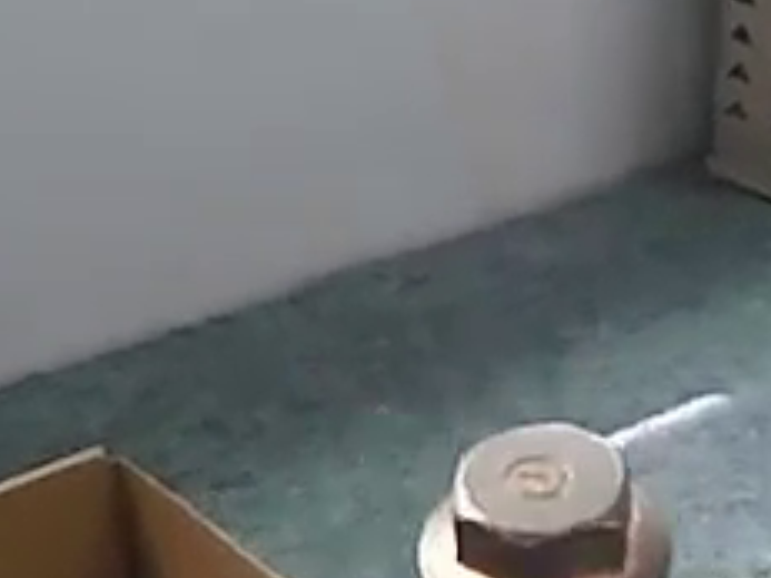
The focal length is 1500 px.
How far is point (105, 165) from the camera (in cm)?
48.2
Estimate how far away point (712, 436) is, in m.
0.461
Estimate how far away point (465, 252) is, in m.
0.576
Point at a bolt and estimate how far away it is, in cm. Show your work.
Pixel: (542, 499)
Edge pixels: (452, 509), (632, 509)
Apparent span = 632 - 452 = 180 px
Actual span ≈ 1.5 cm
Distance from the camera = focal length * actual span / apparent span = 1500 * 1.5 / 180 = 12.5 cm
